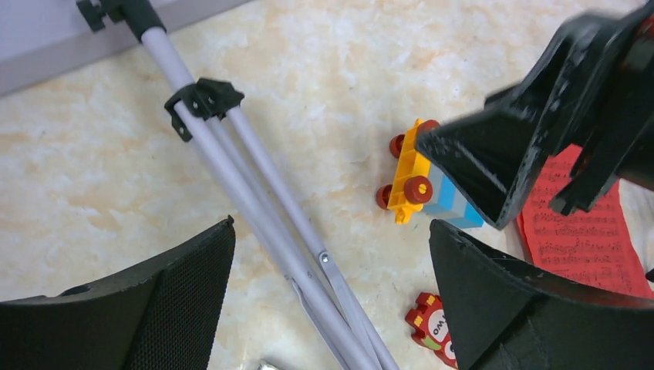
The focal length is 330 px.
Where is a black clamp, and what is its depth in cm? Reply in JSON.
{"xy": [210, 96], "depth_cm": 24.6}
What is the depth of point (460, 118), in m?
0.18
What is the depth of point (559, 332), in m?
0.06
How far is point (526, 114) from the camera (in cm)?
14.5
